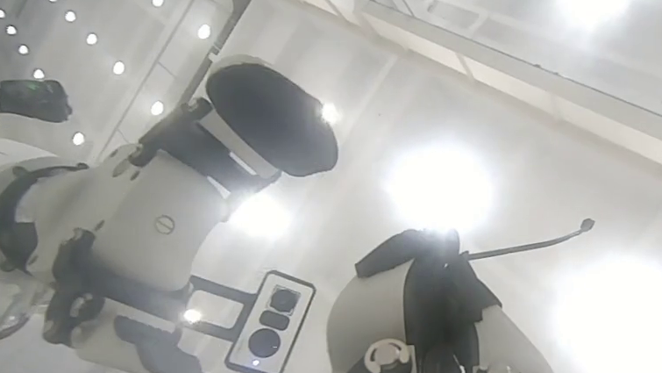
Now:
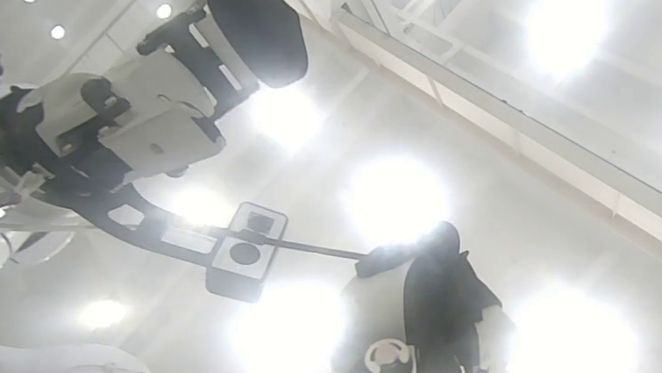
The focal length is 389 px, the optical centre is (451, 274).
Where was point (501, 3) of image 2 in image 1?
out of view
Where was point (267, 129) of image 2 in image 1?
hidden
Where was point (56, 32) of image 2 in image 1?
[117, 68]
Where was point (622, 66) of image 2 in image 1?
out of view
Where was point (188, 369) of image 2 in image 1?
hidden
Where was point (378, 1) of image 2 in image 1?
out of view
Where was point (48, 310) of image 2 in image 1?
hidden
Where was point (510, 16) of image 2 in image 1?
out of view
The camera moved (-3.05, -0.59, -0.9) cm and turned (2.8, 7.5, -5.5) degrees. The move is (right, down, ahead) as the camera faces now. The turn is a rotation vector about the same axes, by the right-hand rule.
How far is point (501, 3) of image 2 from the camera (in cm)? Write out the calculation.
In image 1: out of view, so can't triangulate
Depth ≈ 479.5 cm
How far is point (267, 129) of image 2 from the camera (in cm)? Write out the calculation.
In image 1: hidden, so can't triangulate
Depth ≈ 595.6 cm
